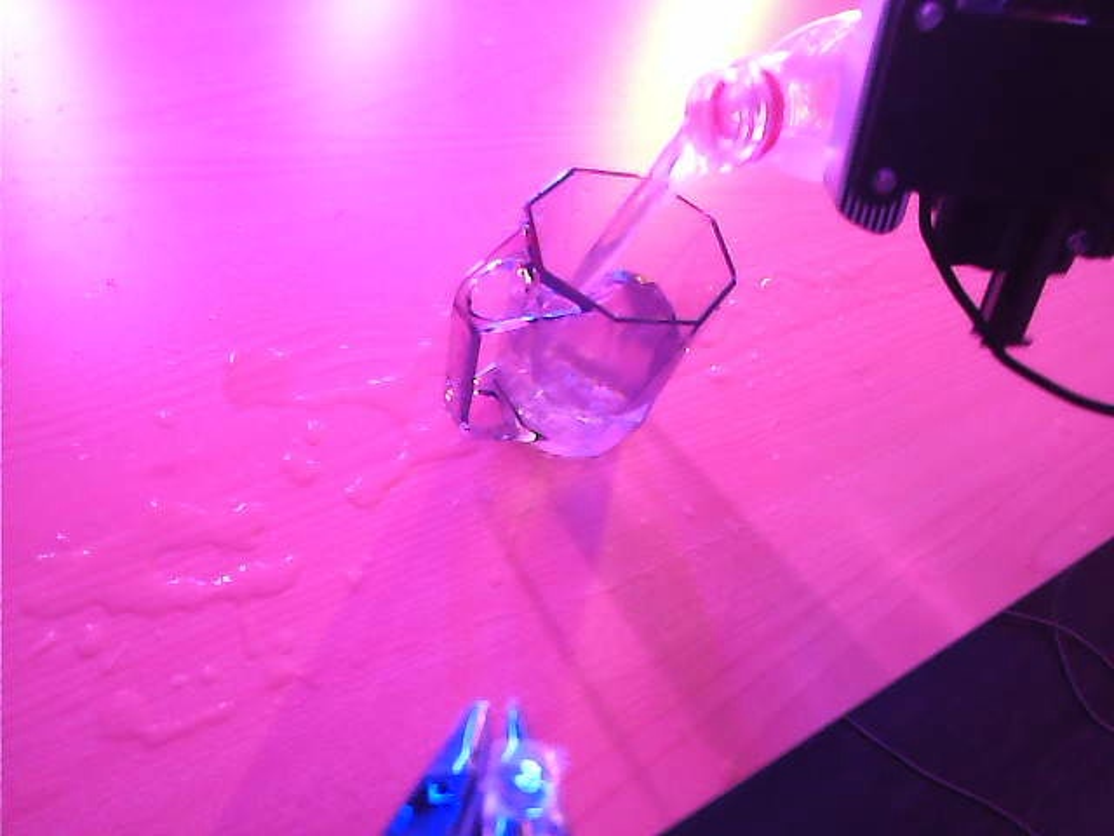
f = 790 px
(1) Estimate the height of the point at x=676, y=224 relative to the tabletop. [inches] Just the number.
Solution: 3.8
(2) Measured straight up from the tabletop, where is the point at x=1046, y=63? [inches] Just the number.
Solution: 7.9
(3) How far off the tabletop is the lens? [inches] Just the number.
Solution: 11.3
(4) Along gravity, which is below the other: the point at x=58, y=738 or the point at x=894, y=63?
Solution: point at x=58, y=738
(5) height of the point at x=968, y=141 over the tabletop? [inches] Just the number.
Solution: 6.9
